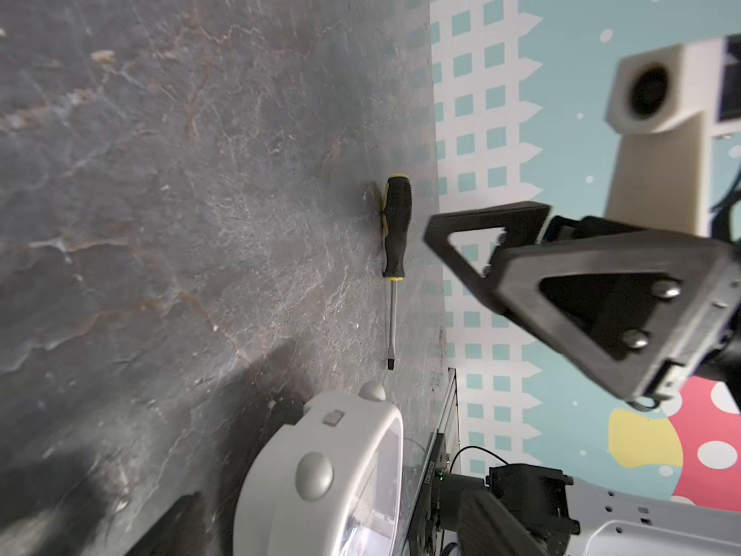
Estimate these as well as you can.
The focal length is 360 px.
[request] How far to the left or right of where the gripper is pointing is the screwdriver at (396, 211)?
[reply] 5.7 centimetres right.
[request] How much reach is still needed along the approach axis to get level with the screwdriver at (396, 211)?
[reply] 23.9 centimetres.
